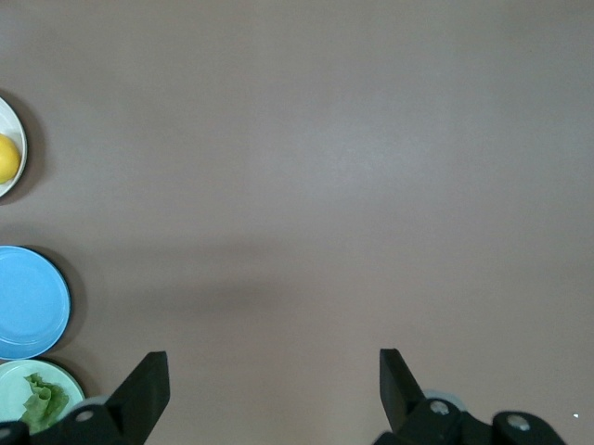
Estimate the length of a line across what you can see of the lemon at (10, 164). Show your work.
Real size ~ 6.4 cm
Edges: (10, 140), (10, 179)
Apparent size = 179 - 140 = 39 px
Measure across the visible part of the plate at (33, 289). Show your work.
Real size ~ 18.2 cm
Edges: (35, 252), (35, 356)
Apparent size = 356 - 252 = 104 px
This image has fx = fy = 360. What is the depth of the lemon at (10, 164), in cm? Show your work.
Distance = focal length * real size / apparent size = 360 * 6.4 / 39 = 59.1 cm
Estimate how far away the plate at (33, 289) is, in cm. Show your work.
Distance = focal length * real size / apparent size = 360 * 18.2 / 104 = 63.0 cm
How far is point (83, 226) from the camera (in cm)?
61.9
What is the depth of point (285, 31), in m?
0.585
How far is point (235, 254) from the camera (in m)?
0.622
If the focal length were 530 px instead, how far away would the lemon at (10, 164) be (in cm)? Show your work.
Distance = focal length * real size / apparent size = 530 * 6.4 / 39 = 87.0 cm
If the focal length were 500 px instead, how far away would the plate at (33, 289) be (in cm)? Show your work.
Distance = focal length * real size / apparent size = 500 * 18.2 / 104 = 87.5 cm
